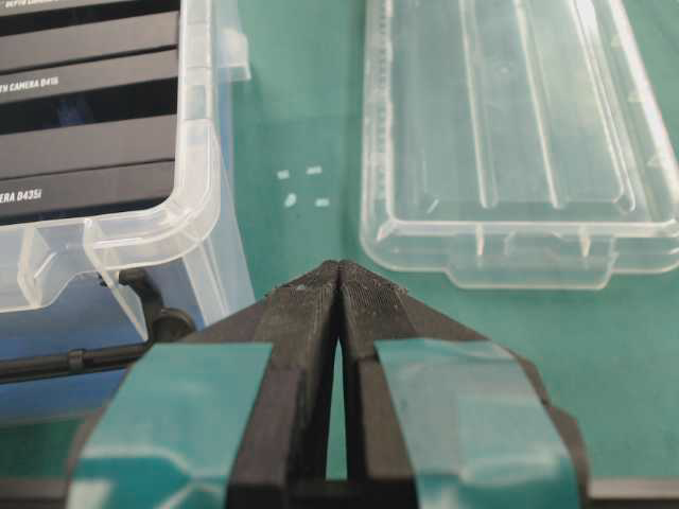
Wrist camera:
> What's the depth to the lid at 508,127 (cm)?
The depth is 46.1 cm.
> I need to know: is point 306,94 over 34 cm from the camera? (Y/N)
Y
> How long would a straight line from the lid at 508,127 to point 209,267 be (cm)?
About 28.0 cm, straight-line.
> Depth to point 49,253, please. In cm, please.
Close to 22.7 cm.
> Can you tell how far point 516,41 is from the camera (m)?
Its depth is about 0.514 m.
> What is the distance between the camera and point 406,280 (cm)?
Depth: 40.0 cm.
